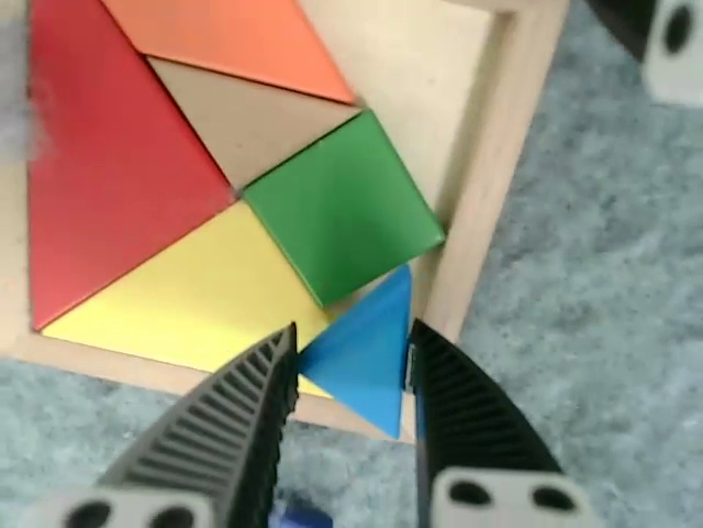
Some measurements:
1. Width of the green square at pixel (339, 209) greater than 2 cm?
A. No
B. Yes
B
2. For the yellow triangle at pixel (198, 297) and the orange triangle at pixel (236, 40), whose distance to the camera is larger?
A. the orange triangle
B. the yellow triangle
B
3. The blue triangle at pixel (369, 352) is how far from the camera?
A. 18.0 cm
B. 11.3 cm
B
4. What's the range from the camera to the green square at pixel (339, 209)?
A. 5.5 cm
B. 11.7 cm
B
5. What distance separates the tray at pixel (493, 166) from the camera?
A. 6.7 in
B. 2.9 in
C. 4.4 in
C
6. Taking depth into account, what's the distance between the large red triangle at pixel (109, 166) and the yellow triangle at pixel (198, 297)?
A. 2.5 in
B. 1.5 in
B
